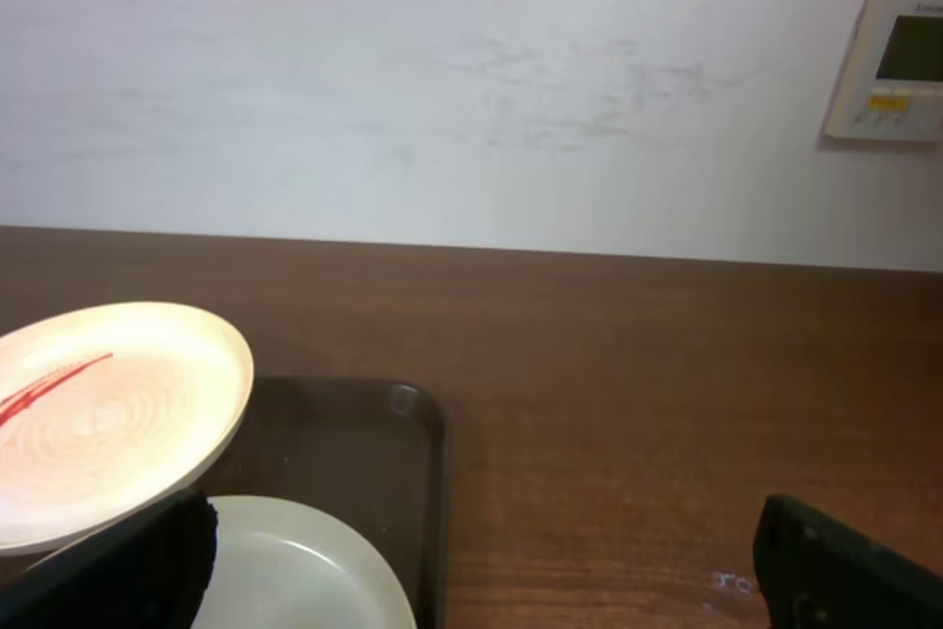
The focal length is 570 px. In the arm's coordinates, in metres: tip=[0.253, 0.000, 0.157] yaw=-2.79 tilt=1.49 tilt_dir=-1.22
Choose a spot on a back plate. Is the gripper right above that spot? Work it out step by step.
Back plate: at (77, 420)
Going straight down, the gripper lands: below the image
Offset right in the image ~ -0.237 m
Offset up in the image ~ 0.195 m
Image right, in the arm's axes = (cos(yaw), sin(yaw)) = (cos(-2.79), sin(-2.79)) = (-0.939, -0.344)
Image up, in the arm's axes = (-sin(yaw), cos(yaw)) = (0.344, -0.939)
Move = offset right * image right + offset up * image up = -0.237 * (-0.939, -0.344) + 0.195 * (0.344, -0.939) = (0.290, -0.102) m
New position = tip + move = (0.253, 0.000) + (0.290, -0.102) = (0.543, -0.102) m
Length of the move = sqrt(0.290**2 + (-0.102)**2) = 0.307 m
Lined up (within 0.02 m)? 0.307 >= 0.02, so no
